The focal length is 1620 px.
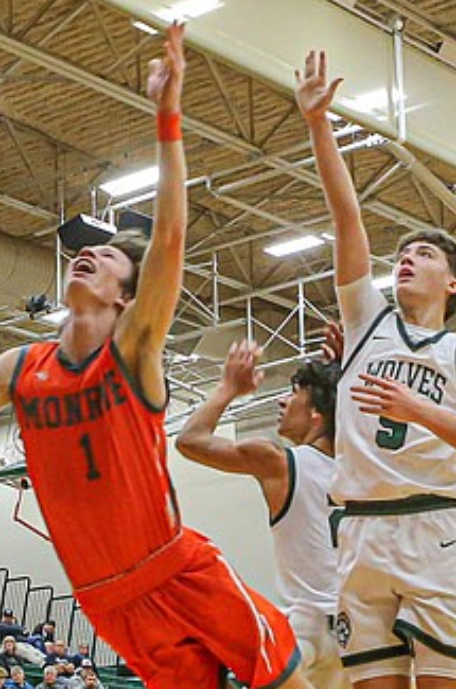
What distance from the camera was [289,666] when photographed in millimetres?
4485

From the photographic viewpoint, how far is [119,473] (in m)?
4.38

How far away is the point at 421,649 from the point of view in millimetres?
4957

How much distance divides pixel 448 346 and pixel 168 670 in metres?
1.55

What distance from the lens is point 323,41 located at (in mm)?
13998

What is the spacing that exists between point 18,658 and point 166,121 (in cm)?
2134

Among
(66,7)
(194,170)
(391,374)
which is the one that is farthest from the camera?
(194,170)

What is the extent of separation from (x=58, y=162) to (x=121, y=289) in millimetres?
18497

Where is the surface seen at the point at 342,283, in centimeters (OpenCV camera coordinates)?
(38, -21, 543)

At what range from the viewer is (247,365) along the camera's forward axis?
17.3 feet

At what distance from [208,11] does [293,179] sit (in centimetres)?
1012

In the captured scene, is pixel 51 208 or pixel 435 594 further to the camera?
pixel 51 208

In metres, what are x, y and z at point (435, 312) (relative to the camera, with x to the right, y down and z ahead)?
(0.72, -0.11, 5.58)

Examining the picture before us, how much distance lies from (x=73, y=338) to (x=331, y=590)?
1748 mm

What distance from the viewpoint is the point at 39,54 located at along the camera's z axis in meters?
17.6

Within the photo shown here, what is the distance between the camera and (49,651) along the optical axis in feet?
85.1

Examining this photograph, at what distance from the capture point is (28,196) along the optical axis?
78.5 feet

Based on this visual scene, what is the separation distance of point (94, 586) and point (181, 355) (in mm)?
22964

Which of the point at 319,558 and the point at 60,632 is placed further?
the point at 60,632

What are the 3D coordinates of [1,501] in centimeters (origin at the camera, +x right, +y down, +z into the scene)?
(-488, 338, 3468)

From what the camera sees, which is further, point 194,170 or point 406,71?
point 194,170

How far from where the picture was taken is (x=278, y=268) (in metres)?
26.9

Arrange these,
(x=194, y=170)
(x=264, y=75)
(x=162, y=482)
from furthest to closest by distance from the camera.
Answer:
(x=194, y=170) → (x=264, y=75) → (x=162, y=482)
